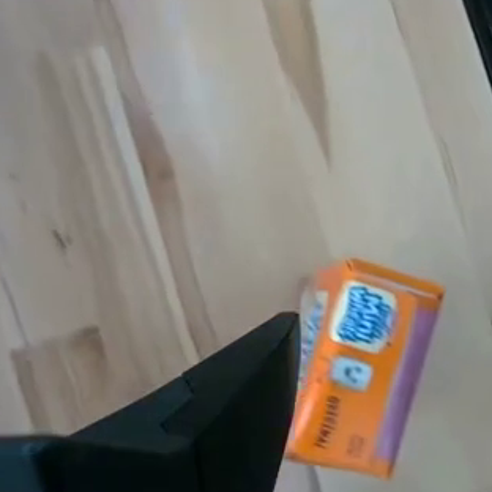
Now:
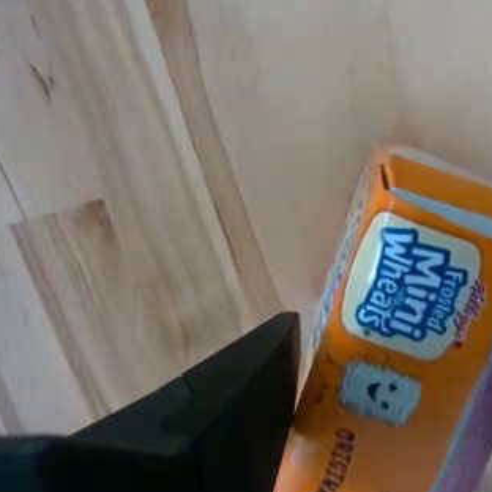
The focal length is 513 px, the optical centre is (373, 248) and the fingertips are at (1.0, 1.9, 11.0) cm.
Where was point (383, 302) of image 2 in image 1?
[351, 323]
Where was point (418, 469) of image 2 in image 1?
[372, 417]
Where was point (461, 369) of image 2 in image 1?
[391, 357]
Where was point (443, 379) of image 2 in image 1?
[383, 363]
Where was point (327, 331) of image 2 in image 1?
[321, 345]
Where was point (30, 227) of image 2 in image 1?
[29, 351]
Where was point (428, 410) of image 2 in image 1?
[376, 382]
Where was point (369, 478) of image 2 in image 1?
[346, 427]
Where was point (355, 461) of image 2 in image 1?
[339, 416]
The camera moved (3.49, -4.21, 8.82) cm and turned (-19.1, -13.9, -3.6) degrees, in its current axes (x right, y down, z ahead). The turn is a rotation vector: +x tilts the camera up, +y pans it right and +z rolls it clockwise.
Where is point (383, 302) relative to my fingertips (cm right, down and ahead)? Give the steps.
Same point in image 1: (351, 323)
Lens distortion: small
Without the rotation = (351, 323) rotated by (19.1, 13.9, 3.6) degrees = (479, 152)
Disparity in y = 152 - 302 = -150 px
Pixels from centre = 152 - 248 = -96 px
Depth = (focal length * move down - pixels from centre * move ahead) / disparity = (513 * (-4.21) - (-96) * 8.82) / (-150) = (-2159.73 - (-846.72)) / (-150) = -1313.01 / (-150) = 8.8 cm
Right of the camera = (x - centre x) * depth / focal length = (383 - 373) * 8.8 / 513 = 0.2 cm
Down from the camera = (y - centre y) * depth / focal length = (302 - 248) * 8.8 / 513 = 0.9 cm
From the fingertips = (right, down, depth) - fingertips = (0.2, 0.9, 8.8) - (1.0, 1.9, 11.0) = (-0.8, -1.0, -2.2) cm
If I closed now, would that point be between the fingertips? maybe
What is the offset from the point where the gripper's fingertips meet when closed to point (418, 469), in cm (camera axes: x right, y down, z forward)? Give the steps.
Same point in image 1: (372, 417)
Lens distortion: small
Without the rotation = (372, 417) rotated by (19.1, 13.9, 3.6) degrees = (492, 245)
Disparity in y = 245 - 469 = -224 px
Pixels from centre = 245 - 248 = -3 px
Depth = (focal length * move down - pixels from centre * move ahead) / disparity = (513 * (-4.21) - (-3) * 8.82) / (-224) = (-2159.73 - (-26.46)) / (-224) = -2133.27 / (-224) = 9.5 cm
Right of the camera = (x - centre x) * depth / focal length = (418 - 373) * 9.5 / 513 = 0.8 cm
Down from the camera = (y - centre y) * depth / focal length = (469 - 248) * 9.5 / 513 = 4.1 cm
From the fingertips = (right, down, depth) - fingertips = (0.8, 4.1, 9.5) - (1.0, 1.9, 11.0) = (-0.2, 2.2, -1.5) cm
If I closed now, would that point be between the fingertips? maybe
